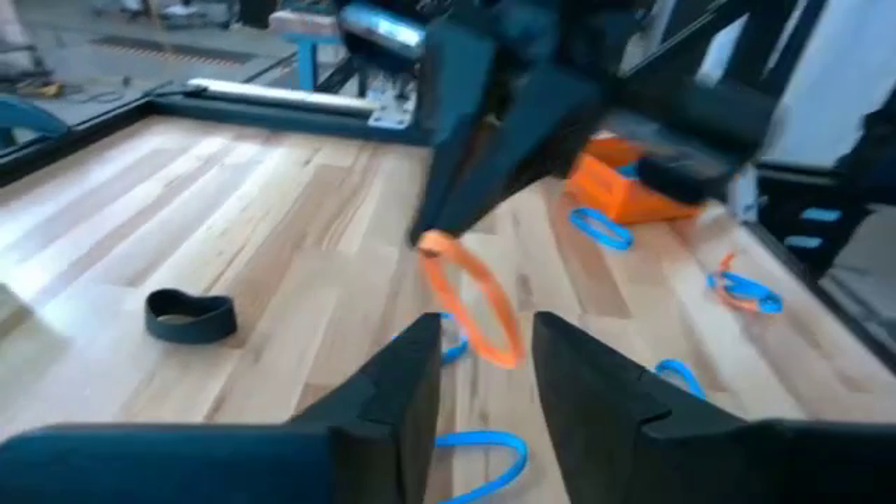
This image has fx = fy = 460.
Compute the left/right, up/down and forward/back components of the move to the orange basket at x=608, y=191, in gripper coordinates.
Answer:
Move 14.7 centimetres right, 3.9 centimetres down and 35.5 centimetres forward.
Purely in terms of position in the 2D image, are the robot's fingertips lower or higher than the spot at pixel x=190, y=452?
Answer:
The robot's fingertips are higher in the 2D image.
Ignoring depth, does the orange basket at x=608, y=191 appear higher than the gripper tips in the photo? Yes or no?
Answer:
Yes.
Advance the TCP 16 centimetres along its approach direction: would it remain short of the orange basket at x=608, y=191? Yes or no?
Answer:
yes
